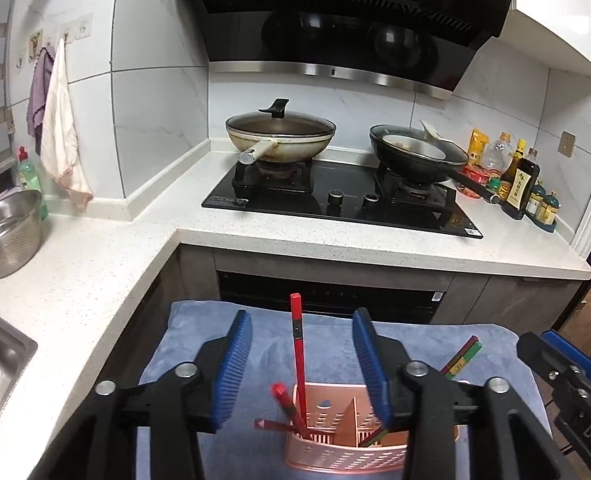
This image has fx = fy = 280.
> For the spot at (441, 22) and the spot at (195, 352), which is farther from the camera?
spot at (441, 22)
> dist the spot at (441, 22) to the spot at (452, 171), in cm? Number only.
45.9
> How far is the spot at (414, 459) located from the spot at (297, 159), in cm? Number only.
74.4
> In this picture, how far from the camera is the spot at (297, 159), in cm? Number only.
73.9
